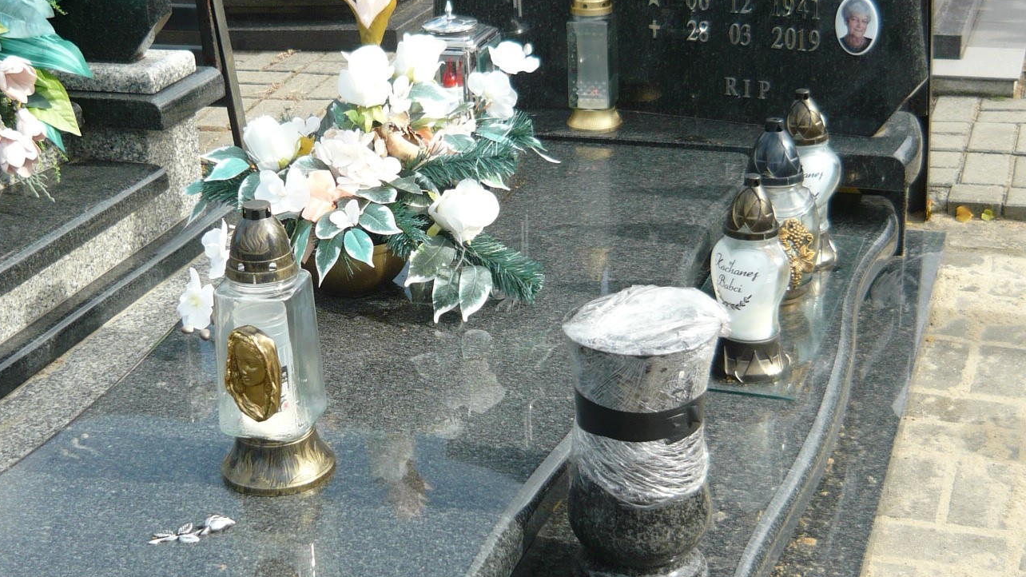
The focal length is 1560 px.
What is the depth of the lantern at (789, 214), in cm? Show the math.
Edges: (765, 123), (813, 271)
True size ≈ 25.9 cm
Apparent size = √((813 - 765)² + (271 - 123)²) = 156 px
Distance = focal length × true size / apparent size = 1560 × 25.9 / 156 = 259.0 cm
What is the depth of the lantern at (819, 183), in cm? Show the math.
Edges: (800, 87), (836, 262)
True size ≈ 31.1 cm
Apparent size = √((836 - 800)² + (262 - 87)²) = 179 px
Distance = focal length × true size / apparent size = 1560 × 31.1 / 179 = 271.0 cm
